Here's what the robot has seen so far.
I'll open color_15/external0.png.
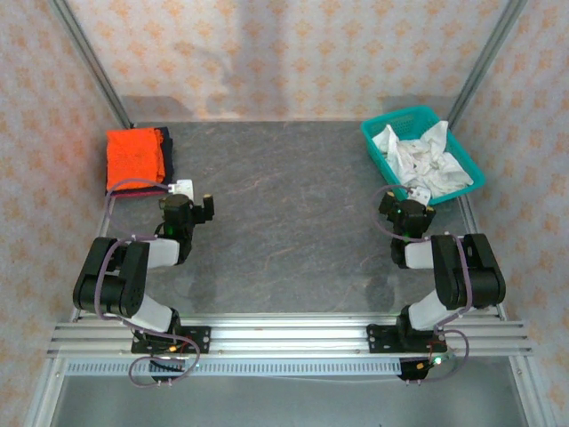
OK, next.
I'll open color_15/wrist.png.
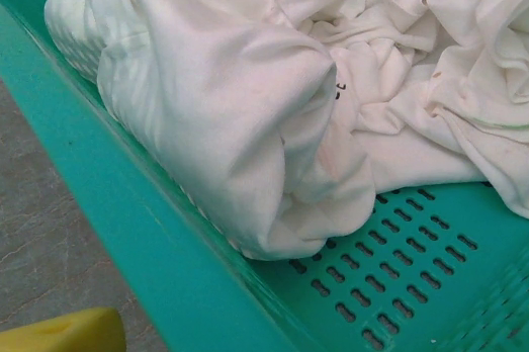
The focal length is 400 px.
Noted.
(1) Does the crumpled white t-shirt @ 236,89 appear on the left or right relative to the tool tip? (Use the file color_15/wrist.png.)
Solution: left
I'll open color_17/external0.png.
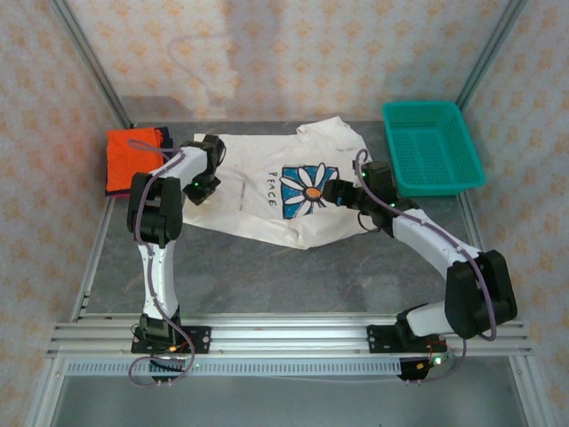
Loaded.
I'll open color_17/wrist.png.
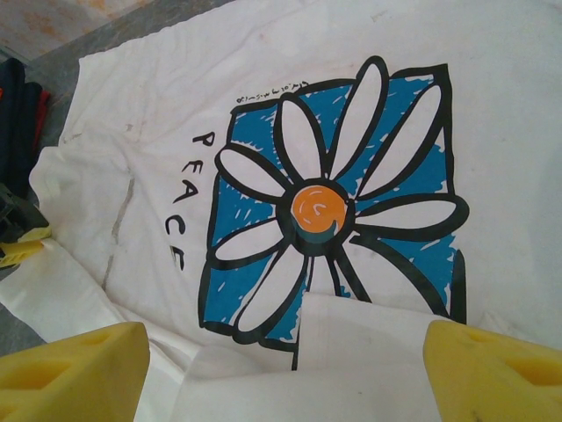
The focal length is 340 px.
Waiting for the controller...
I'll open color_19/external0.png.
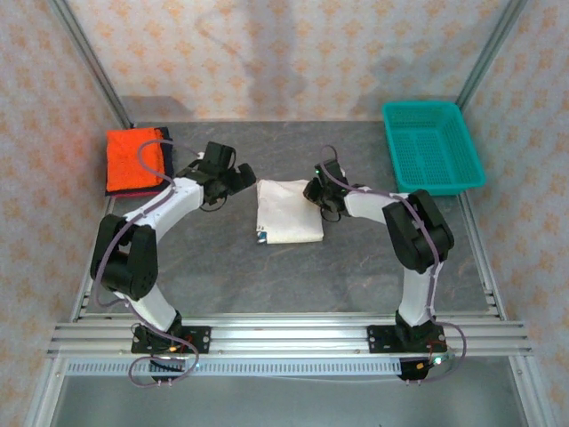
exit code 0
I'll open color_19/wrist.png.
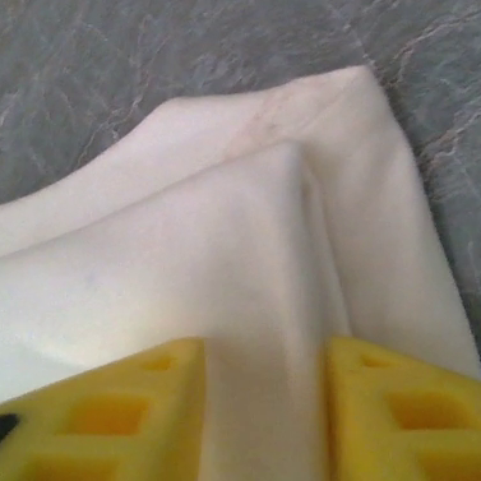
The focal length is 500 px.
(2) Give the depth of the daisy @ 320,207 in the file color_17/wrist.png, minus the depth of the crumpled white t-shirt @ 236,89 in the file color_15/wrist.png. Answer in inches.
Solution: 5.5
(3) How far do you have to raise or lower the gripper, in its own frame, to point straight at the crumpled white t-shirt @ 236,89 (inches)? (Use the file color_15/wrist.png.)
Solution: 1.7 up
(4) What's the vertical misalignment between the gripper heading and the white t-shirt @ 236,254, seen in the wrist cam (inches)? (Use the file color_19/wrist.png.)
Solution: 0.6 up
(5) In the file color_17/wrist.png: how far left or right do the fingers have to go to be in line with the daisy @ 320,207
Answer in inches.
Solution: 1.1 to the right
